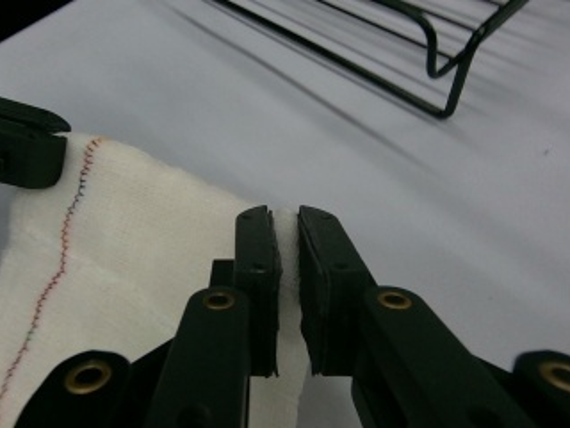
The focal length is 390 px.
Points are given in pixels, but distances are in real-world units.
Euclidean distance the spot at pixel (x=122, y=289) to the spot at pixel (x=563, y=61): 0.218 metres
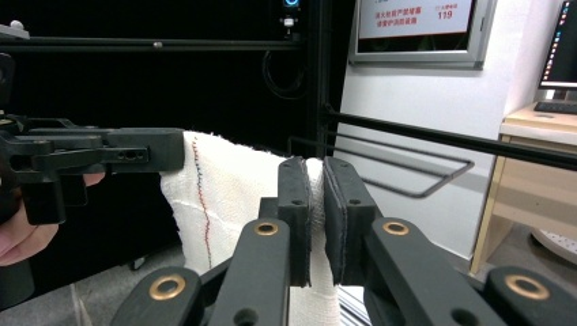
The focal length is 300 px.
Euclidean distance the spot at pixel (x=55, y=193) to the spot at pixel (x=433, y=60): 1.399 metres
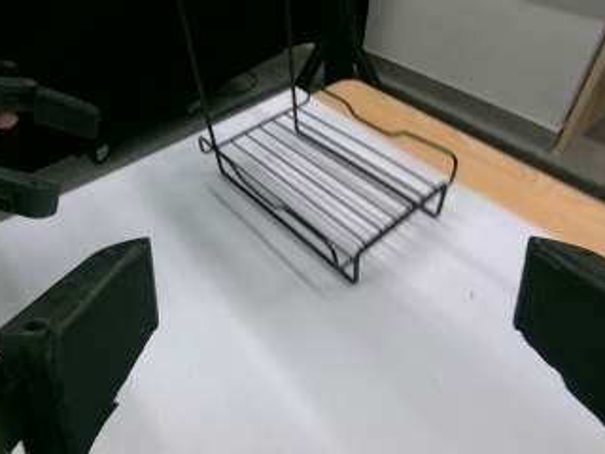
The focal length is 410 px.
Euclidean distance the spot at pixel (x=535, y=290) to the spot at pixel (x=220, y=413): 0.234 metres
